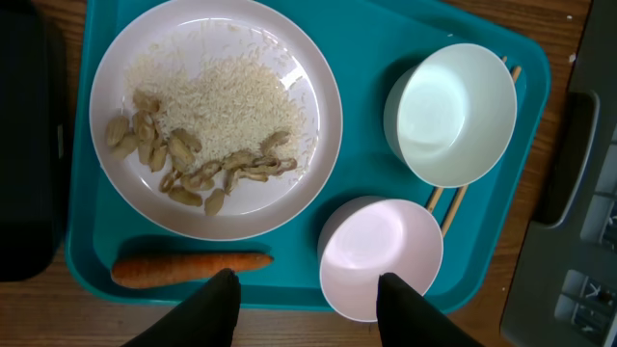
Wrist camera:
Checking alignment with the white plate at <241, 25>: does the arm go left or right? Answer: Left.
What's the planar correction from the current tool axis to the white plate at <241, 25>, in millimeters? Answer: Left by 51 millimeters and up by 69 millimeters.
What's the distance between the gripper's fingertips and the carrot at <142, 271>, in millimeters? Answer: 204 millimeters.
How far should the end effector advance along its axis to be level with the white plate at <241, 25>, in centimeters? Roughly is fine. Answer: 19 centimeters.
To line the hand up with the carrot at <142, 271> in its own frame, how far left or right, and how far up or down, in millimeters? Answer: Left by 132 millimeters and down by 105 millimeters.
